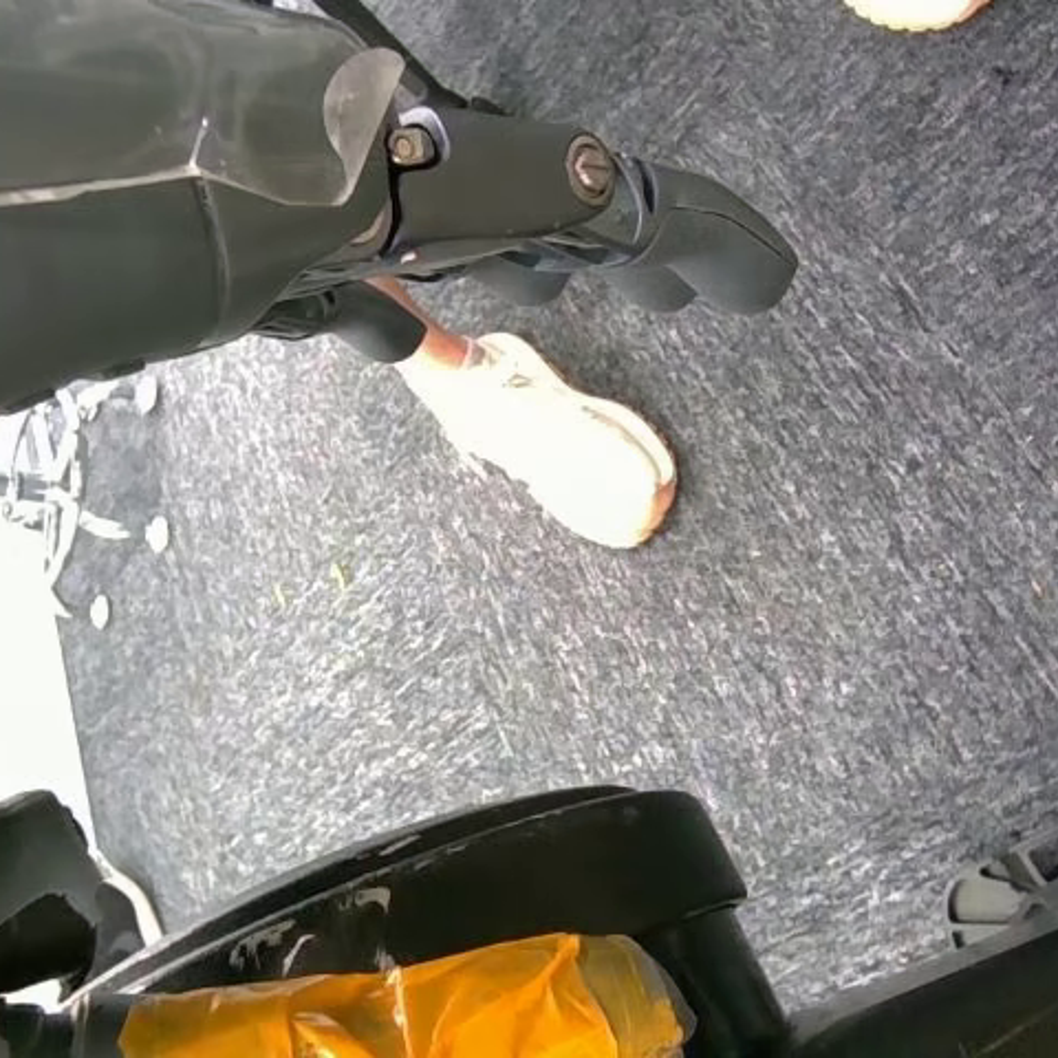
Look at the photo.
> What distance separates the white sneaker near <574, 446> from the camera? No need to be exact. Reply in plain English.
The depth of the white sneaker near <574, 446> is 76 cm.
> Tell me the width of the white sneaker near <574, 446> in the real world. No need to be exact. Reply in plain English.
The span of the white sneaker near <574, 446> from edge to edge is 9 cm.
